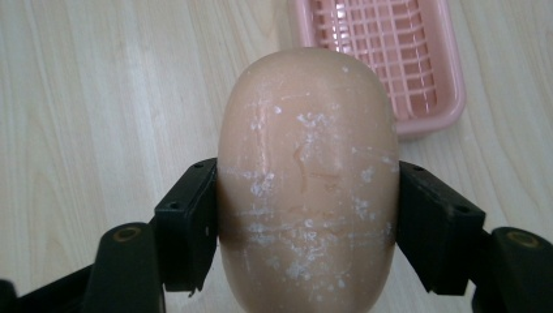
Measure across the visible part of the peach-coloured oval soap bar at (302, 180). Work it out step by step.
Actual size ≈ 5.2 cm
Opposite edges: (218, 180), (398, 180)
Size in the image = 398 - 218 = 180 px
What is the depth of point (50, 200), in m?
0.183
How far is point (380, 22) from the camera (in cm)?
17.7
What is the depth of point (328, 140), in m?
0.072
